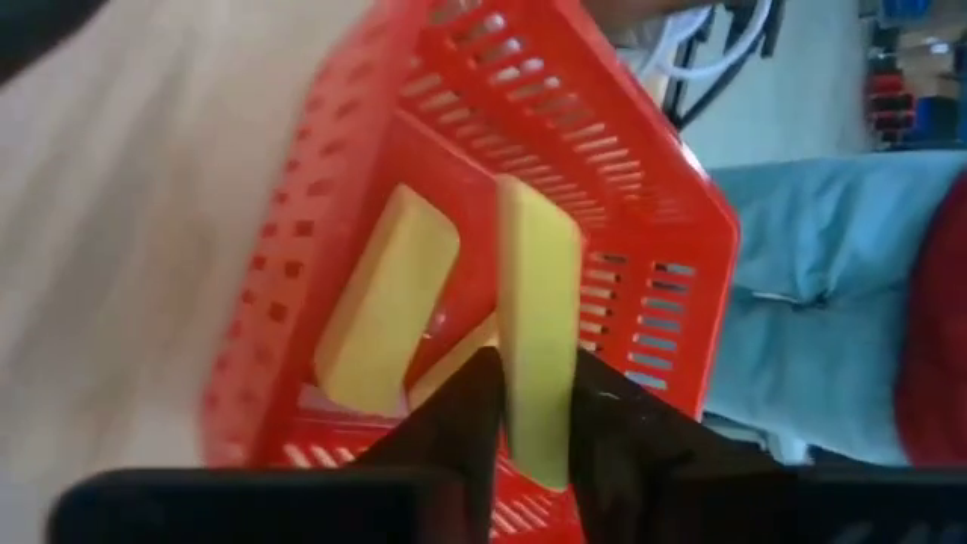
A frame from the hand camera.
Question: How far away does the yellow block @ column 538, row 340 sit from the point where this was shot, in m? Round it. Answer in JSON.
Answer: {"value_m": 0.08}

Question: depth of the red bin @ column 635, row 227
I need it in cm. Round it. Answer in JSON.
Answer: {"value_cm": 19}

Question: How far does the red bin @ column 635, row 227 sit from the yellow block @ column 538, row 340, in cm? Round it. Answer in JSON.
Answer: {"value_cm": 12}

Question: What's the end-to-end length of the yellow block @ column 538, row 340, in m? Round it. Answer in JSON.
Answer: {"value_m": 0.05}

